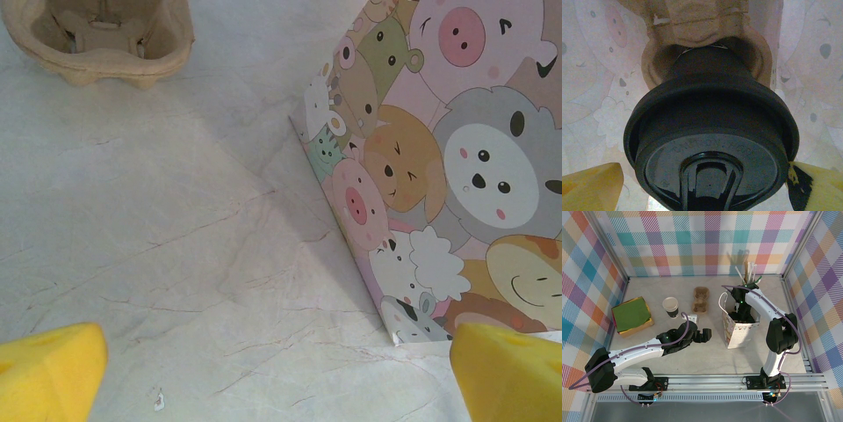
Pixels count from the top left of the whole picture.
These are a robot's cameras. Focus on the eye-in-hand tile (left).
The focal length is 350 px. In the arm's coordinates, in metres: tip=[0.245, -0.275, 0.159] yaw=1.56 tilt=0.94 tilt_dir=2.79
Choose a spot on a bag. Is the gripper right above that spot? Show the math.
Bag: at (439, 176)
Where the gripper would land: (184, 354)
Gap right in the image ≈ 0.106 m
Gap up in the image ≈ 0.087 m
Image right, in the arm's axes = (cos(yaw), sin(yaw)) = (cos(1.56), sin(1.56)) = (0.011, 1.000)
Image up, in the arm's axes = (-sin(yaw), cos(yaw)) = (-1.000, 0.011)
Move = gap right × image right + gap up × image up = 0.106 × (0.011, 1.000) + 0.087 × (-1.000, 0.011) = (-0.086, 0.107) m
New position = tip + move = (0.245, -0.275) + (-0.086, 0.107) = (0.159, -0.168) m
Distance to move = √((-0.086)² + 0.107²) = 0.137 m
Lined up (within 0.02 m)? 0.137 ≥ 0.02, so no
